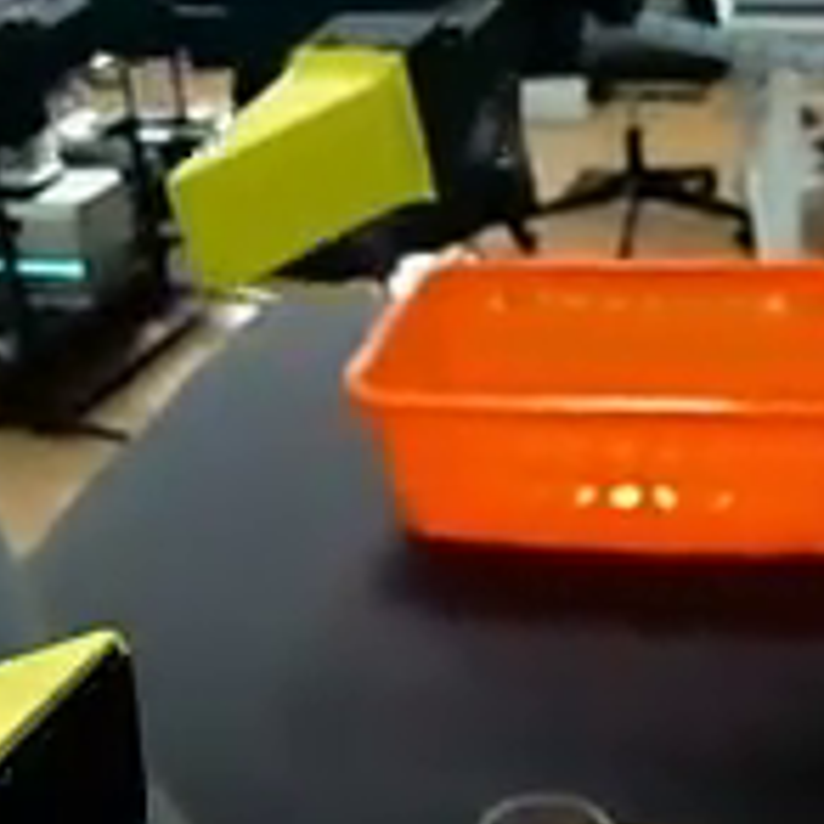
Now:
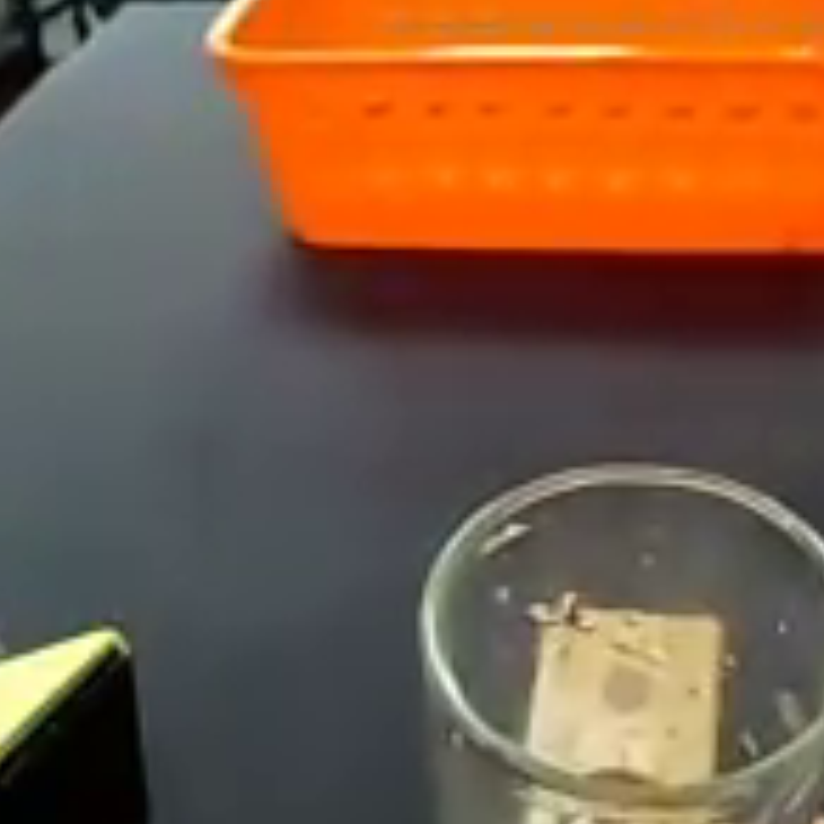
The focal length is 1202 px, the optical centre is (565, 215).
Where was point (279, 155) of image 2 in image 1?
[398, 466]
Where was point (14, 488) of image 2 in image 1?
[180, 721]
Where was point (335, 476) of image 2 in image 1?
[435, 727]
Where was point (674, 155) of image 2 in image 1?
[713, 480]
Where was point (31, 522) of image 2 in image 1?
[194, 748]
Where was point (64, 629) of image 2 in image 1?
out of view
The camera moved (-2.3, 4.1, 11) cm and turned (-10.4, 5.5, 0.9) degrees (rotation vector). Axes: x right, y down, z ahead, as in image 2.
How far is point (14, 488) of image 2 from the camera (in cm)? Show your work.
In image 1: (180, 721)
Lens distortion: too large to triangulate
Estimated depth ≈ 35.3 cm
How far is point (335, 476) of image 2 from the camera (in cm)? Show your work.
In image 1: (435, 727)
Lens distortion: too large to triangulate
Estimated depth ≈ 35.8 cm
